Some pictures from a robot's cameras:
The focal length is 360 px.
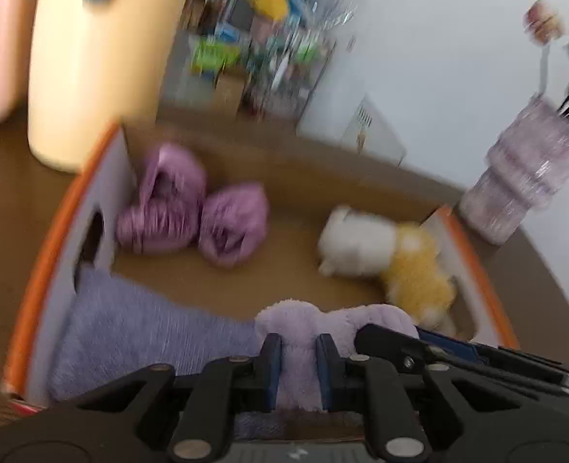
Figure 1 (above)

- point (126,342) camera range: 16.3 cm
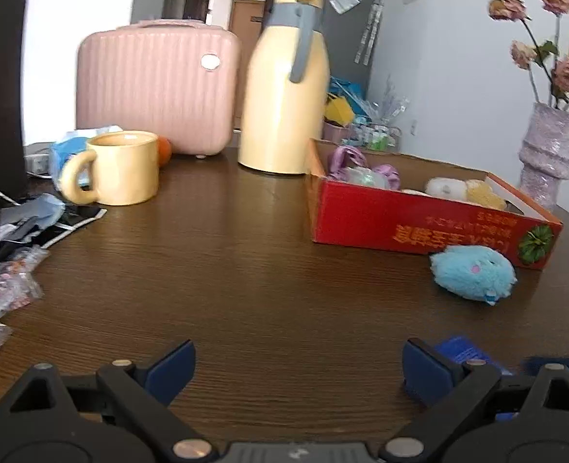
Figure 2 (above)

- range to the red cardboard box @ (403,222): 36.3 cm
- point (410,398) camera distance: 19.9 cm
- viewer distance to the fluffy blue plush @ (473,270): 29.8 cm
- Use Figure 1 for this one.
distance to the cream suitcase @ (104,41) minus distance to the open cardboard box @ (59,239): 6.0 cm
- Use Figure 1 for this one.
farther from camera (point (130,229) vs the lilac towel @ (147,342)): point (130,229)
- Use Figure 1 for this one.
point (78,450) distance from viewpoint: 5.0 cm
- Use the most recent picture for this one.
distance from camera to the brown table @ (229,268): 31.5 cm
